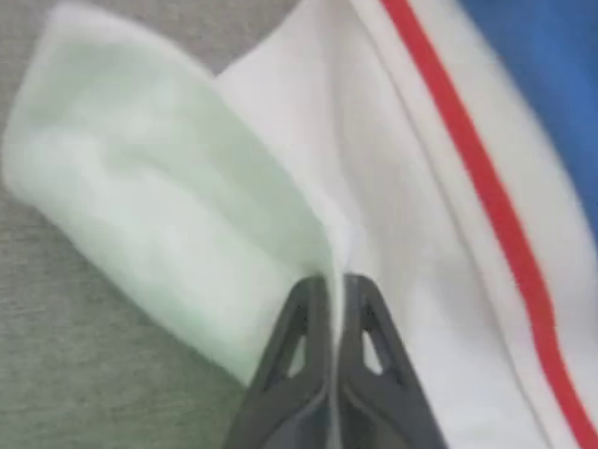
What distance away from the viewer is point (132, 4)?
149mm

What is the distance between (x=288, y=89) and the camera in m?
0.141

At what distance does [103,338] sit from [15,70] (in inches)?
2.48

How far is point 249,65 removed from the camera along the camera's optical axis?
0.144m

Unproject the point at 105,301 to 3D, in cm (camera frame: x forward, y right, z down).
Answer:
(12.6, -3.9, 1.6)

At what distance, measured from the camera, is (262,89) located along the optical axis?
0.141 metres

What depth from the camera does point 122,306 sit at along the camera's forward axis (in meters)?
0.126

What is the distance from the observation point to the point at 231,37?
0.494 ft

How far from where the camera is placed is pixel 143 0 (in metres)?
0.150

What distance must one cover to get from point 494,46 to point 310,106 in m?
0.040

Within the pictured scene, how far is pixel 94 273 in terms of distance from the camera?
12.7 centimetres

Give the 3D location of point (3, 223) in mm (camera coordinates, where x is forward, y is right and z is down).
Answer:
(126, -59, 0)

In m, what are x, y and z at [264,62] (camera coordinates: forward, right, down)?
(0.144, -0.008, -0.037)

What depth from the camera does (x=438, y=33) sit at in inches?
5.03
